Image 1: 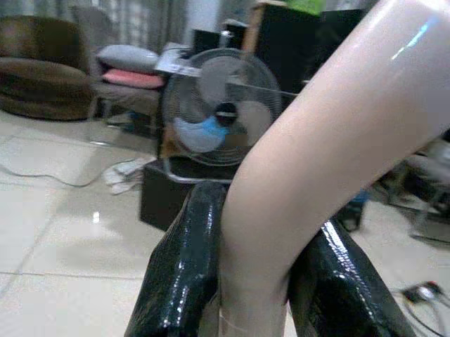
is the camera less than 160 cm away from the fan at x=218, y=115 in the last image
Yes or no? yes
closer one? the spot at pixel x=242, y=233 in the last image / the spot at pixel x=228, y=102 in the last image the spot at pixel x=242, y=233 in the last image
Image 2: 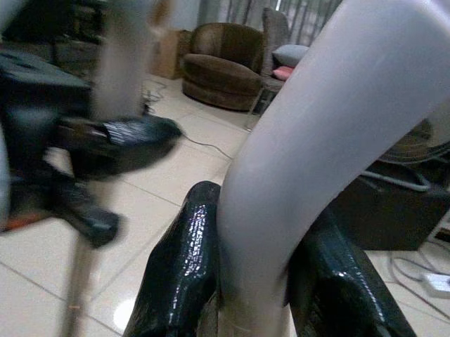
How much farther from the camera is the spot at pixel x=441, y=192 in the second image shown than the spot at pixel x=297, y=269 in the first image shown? 91.9 cm
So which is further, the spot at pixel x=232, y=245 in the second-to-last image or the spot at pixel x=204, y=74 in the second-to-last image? the spot at pixel x=204, y=74 in the second-to-last image
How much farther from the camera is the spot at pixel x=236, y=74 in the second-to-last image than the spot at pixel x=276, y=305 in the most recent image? 89.8 cm
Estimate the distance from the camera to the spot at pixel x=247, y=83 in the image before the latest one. 98.2 cm
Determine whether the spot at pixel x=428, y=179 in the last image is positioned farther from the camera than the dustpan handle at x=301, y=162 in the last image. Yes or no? yes
